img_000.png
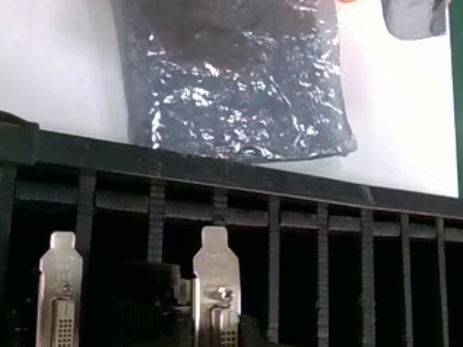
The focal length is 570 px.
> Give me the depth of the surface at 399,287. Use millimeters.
406 mm
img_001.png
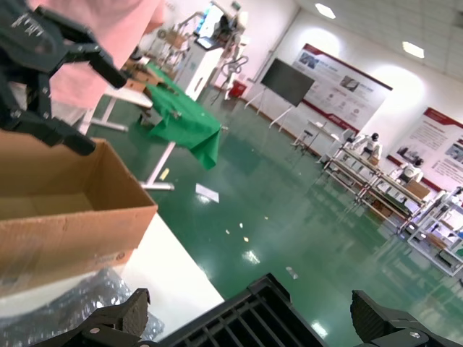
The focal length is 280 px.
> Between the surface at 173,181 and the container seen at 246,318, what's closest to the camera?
The container seen at 246,318
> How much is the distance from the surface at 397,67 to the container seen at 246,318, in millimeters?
7189 mm
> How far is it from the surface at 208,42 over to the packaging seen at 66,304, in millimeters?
3152 mm
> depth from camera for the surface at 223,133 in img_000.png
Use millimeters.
462 mm
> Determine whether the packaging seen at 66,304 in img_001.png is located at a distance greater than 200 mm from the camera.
Yes
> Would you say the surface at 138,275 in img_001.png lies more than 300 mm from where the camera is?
Yes
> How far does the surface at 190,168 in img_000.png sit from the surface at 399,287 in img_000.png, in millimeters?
190 mm
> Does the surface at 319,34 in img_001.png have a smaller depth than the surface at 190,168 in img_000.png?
No
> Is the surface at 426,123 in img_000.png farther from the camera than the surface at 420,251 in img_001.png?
No
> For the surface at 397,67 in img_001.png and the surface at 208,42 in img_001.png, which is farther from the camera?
The surface at 397,67 in img_001.png
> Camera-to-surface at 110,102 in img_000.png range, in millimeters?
427 mm
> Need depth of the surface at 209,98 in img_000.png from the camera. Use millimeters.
458 mm
